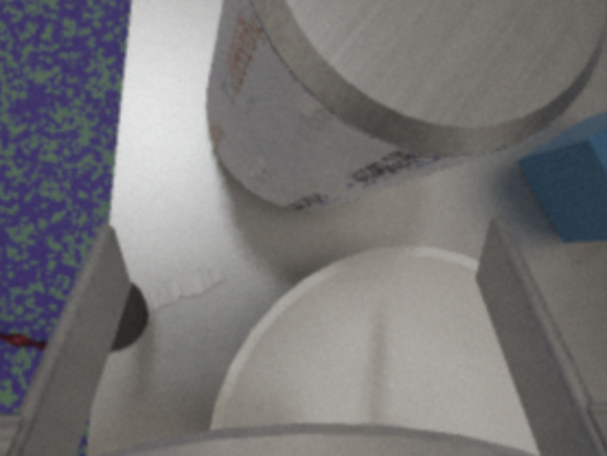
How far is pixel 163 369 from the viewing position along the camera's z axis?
18.2cm

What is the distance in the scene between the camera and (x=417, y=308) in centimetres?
19.4

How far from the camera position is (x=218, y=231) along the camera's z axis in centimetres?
18.9

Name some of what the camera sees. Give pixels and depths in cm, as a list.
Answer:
- key (158, 299): 18.1 cm

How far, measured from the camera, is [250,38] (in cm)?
9.6
